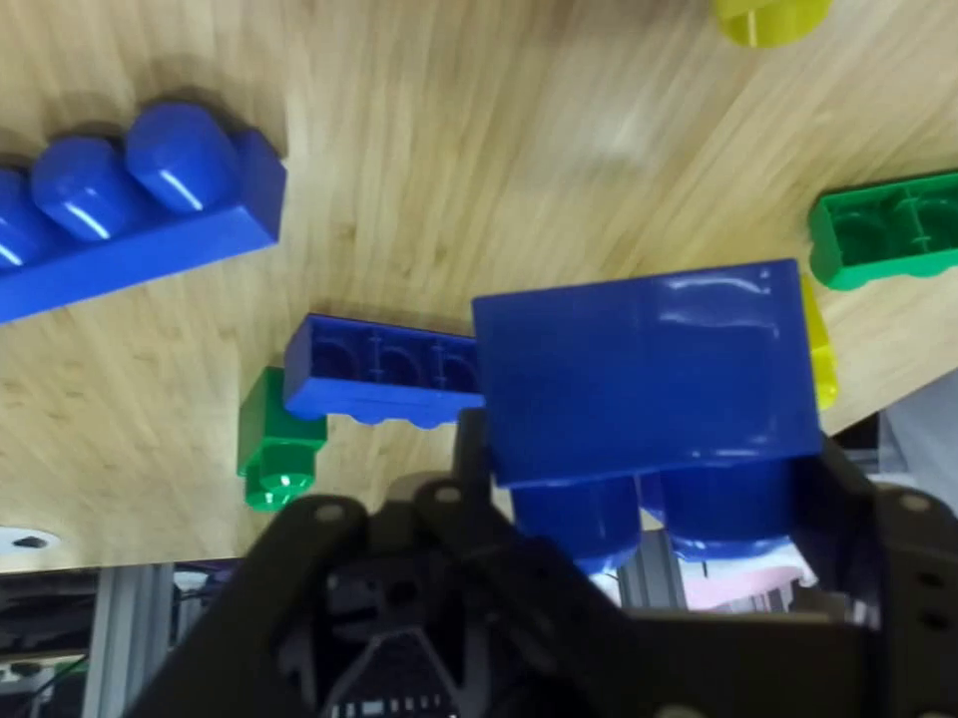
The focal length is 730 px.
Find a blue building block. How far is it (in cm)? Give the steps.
Position in the image: (116, 217)
Endpoints: (55, 142), (100, 294)
Apparent span = sqrt((100 - 55)**2 + (294 - 142)**2) = 159 px
Physical span ~ 4.5 cm
Depth = focal length * physical span / apparent span = 730 * 4.5 / 159 = 20.7 cm
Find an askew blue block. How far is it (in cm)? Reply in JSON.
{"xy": [377, 372], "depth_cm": 31.7}
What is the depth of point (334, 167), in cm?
22.7
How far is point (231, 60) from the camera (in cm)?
18.6
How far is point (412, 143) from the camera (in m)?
0.222
